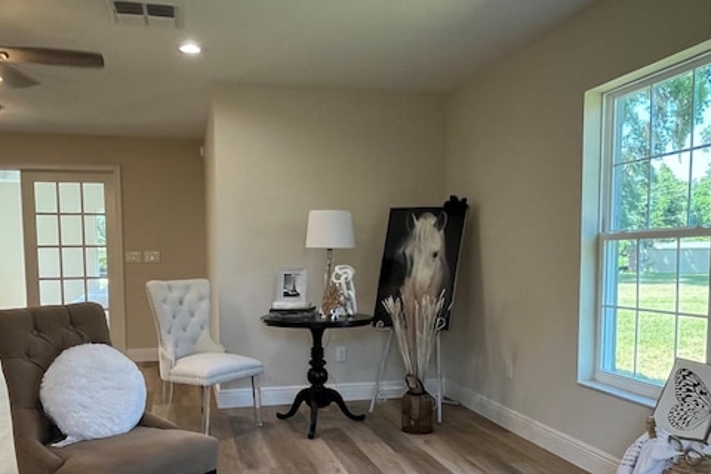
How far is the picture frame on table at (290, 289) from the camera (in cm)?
461.3
